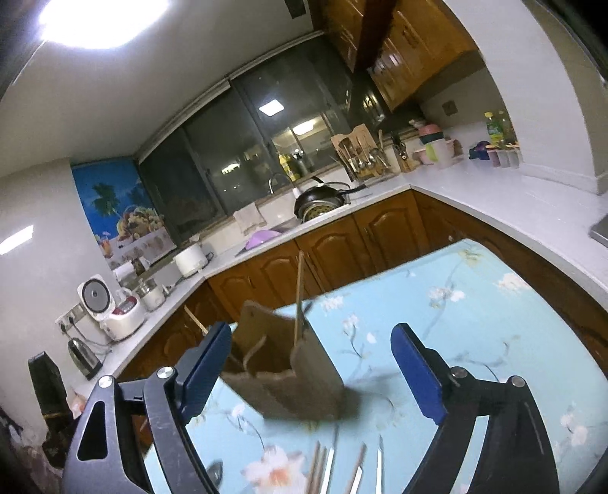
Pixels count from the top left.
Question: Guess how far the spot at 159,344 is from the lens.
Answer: Approximately 976 mm

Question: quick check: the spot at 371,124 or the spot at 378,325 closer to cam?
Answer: The spot at 378,325

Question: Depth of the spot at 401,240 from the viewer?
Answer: Approximately 1250 mm

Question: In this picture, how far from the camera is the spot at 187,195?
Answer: Approximately 2023 mm

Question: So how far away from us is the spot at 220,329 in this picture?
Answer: Approximately 103 mm

